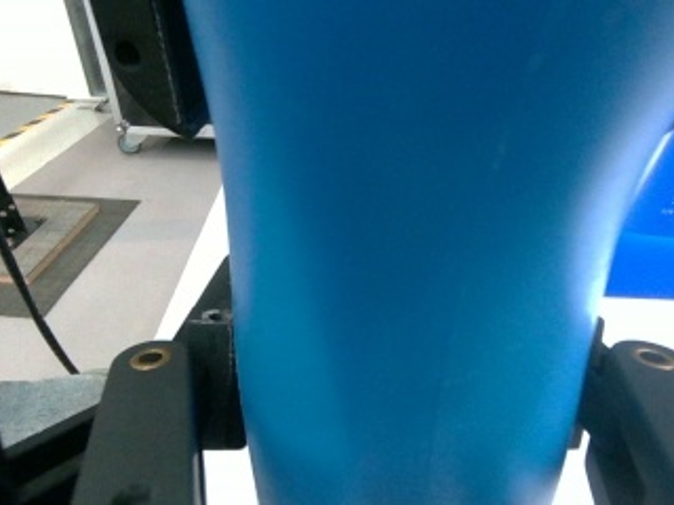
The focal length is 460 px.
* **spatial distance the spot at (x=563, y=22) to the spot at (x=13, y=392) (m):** 0.372
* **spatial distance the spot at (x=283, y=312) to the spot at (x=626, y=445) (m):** 0.054
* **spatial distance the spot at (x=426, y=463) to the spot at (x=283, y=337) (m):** 0.027
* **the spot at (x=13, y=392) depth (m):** 0.302
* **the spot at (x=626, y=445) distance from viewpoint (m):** 0.067
